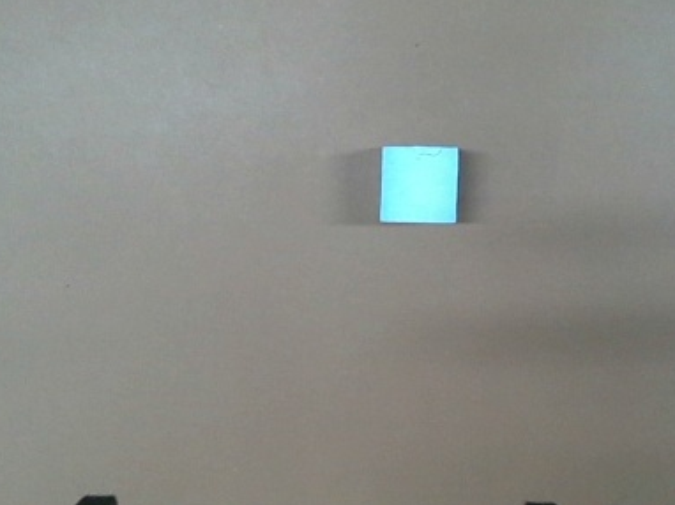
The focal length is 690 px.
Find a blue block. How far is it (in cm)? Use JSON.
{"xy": [419, 173], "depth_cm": 53.6}
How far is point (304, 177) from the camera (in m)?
0.601
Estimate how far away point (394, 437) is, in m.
0.640
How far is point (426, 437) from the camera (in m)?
0.638
